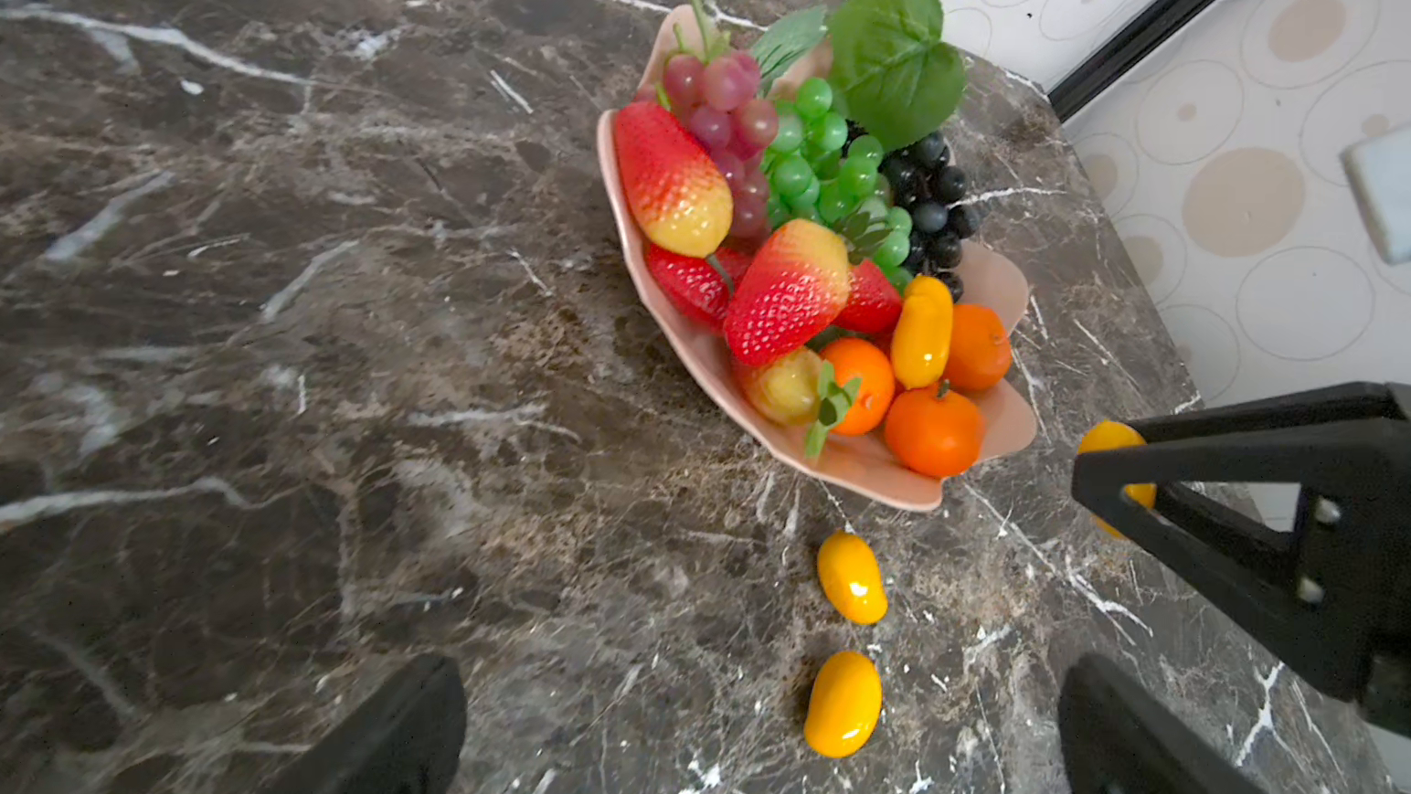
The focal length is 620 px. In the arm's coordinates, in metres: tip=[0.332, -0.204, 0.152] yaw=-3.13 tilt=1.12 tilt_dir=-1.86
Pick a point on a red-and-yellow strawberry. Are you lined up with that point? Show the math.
Red-and-yellow strawberry: pixel (691, 282)
Going straight down, the gripper lands at: (516, 730)
Error right in the image ≈ 0.024 m
Error up in the image ≈ 0.139 m
Image right, in the arm's axes = (cos(yaw), sin(yaw)) = (cos(-3.13), sin(-3.13)) = (-1.000, -0.012)
Image up, in the arm's axes = (-sin(yaw), cos(yaw)) = (0.012, -1.000)
Move = error right × image right + error up × image up = 0.024 × (-1.000, -0.012) + 0.139 × (0.012, -1.000) = (-0.022, -0.139) m
Goal = tip + move = (0.332, -0.204) + (-0.022, -0.139) = (0.310, -0.343) m
Distance to move = √((-0.022)² + (-0.139)²) = 0.141 m
Lined up (within 0.02 m)? 0.141 ≥ 0.02, so no
